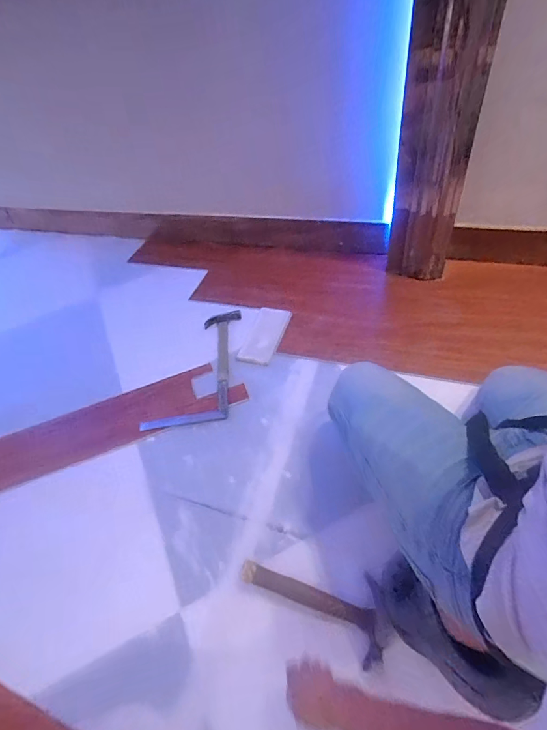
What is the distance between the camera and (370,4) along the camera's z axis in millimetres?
864

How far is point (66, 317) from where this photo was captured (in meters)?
1.62

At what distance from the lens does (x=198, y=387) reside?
107.0 centimetres

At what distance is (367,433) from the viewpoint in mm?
600

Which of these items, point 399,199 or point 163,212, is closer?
point 399,199

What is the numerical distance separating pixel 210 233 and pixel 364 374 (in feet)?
3.10

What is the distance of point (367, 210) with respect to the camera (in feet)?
4.21

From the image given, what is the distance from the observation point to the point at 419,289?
1.19 metres

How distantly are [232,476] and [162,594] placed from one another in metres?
0.27

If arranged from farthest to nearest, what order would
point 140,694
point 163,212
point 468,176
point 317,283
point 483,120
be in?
1. point 163,212
2. point 317,283
3. point 468,176
4. point 483,120
5. point 140,694

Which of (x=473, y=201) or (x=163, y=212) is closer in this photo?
(x=473, y=201)

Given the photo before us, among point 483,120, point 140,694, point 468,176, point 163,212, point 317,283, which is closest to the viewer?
point 140,694

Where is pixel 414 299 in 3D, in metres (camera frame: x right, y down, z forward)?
(0.432, -0.201, 1.169)

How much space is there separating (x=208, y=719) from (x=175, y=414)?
627 mm

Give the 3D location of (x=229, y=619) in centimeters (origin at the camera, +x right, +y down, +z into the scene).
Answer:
(-8.5, 49.0, 73.4)

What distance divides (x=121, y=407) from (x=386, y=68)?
1.18 m

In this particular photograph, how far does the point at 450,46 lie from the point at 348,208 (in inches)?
19.68

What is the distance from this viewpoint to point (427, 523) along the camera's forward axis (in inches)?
19.14

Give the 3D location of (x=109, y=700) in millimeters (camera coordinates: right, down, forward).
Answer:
(-283, 579, 659)

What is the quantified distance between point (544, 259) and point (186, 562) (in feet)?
4.20

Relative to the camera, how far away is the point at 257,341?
3.793 feet

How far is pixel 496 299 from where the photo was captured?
1.13m

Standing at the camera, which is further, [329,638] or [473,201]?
[473,201]
